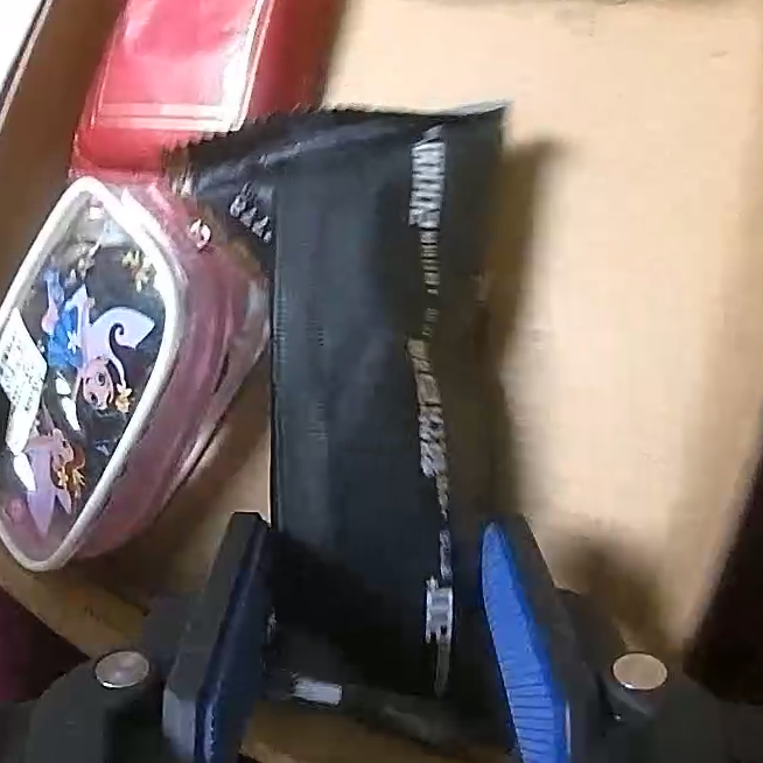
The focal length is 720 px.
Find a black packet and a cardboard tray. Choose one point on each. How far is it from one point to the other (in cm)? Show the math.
Black packet: at (368, 214), depth ≈ 12.3 cm
Cardboard tray: at (665, 124), depth ≈ 13.8 cm
Offset across the image ≈ 6.7 cm
Depth offset = 13.8 - 12.3 = 1.5 cm
Straight-line distance = sqrt(offset across the image^2 + depth offset^2) = sqrt(6.7^2 + 1.5^2) = 6.9 cm
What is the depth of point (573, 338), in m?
0.140
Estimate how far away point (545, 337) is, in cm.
14.2
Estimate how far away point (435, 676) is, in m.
0.116
